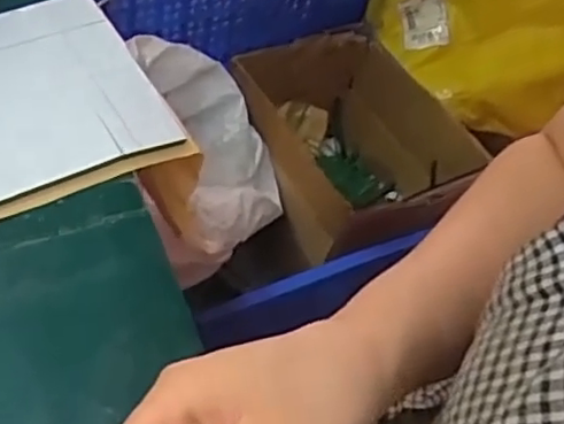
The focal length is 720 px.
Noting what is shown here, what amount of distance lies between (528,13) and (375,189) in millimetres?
376

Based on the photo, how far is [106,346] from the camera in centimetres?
34.3

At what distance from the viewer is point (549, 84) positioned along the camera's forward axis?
48.55 inches

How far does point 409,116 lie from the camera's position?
1.116 meters

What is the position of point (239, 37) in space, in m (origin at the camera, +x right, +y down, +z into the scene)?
(-0.073, -0.301, 1.225)

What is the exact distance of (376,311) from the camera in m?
0.320

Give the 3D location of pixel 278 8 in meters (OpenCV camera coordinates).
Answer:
(-0.006, -0.348, 1.221)

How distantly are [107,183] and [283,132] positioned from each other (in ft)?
2.411

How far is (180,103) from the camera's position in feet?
3.308

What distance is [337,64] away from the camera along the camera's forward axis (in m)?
1.242

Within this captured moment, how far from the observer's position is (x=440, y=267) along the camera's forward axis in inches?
14.07

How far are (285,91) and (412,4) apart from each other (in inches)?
9.81

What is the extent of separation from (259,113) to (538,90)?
450 millimetres

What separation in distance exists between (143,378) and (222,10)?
0.910 m

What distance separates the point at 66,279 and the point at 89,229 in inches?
1.29

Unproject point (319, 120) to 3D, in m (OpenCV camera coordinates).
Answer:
(0.063, -0.165, 1.304)

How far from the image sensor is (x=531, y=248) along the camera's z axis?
0.287 meters

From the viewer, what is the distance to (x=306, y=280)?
3.086 ft
